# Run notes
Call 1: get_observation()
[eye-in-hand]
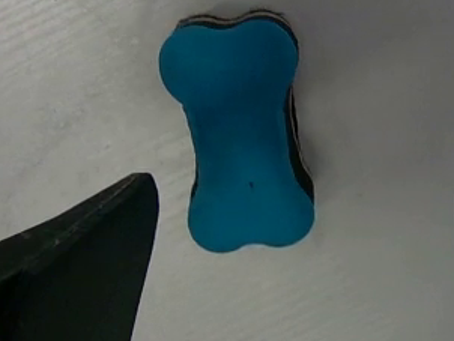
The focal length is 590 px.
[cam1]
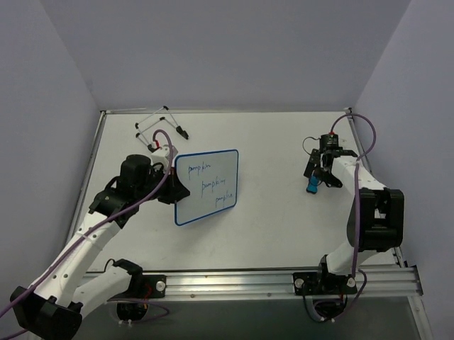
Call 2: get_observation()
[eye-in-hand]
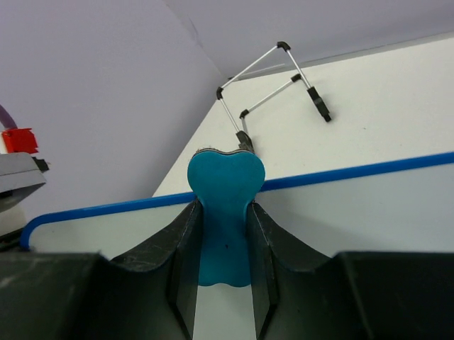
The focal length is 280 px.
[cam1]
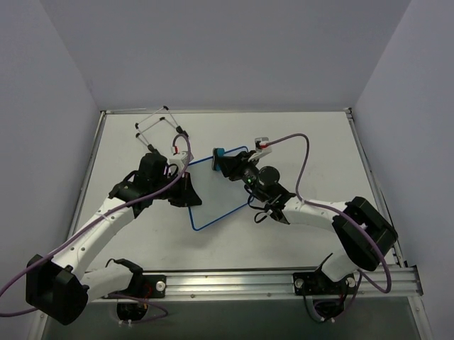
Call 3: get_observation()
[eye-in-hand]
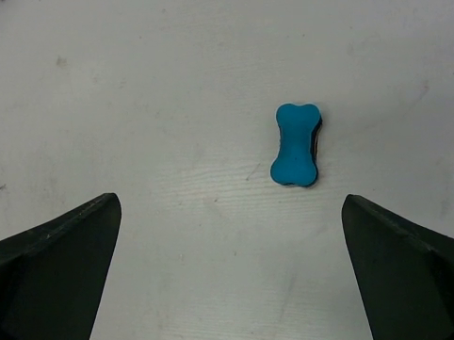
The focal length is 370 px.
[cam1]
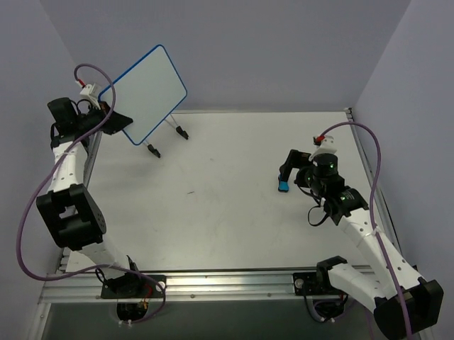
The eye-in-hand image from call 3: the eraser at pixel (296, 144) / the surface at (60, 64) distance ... 30 centimetres
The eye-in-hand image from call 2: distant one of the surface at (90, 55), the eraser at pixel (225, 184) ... The surface at (90, 55)
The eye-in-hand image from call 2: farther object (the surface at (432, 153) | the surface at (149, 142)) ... The surface at (149, 142)
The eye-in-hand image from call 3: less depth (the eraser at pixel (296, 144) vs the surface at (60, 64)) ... The eraser at pixel (296, 144)
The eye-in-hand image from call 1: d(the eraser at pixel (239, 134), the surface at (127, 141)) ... 4 centimetres
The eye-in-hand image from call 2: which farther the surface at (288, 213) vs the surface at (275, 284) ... The surface at (288, 213)
